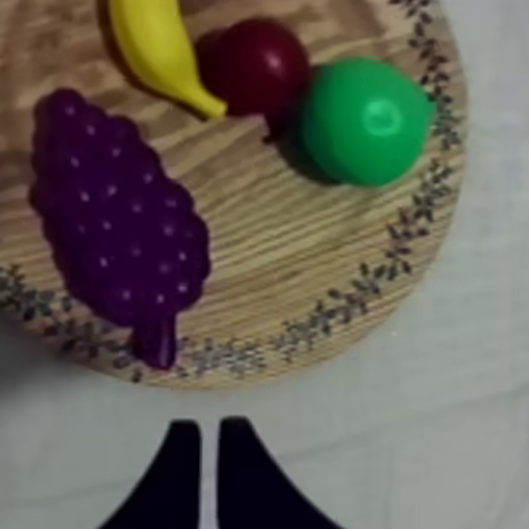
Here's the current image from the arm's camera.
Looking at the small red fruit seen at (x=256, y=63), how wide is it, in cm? 5.6 cm
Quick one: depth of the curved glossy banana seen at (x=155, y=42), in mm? 298 mm
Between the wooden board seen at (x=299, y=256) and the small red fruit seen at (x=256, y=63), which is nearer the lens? the small red fruit
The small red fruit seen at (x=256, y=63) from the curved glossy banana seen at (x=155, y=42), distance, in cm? 5.2 cm
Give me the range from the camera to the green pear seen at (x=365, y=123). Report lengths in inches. 11.7 in
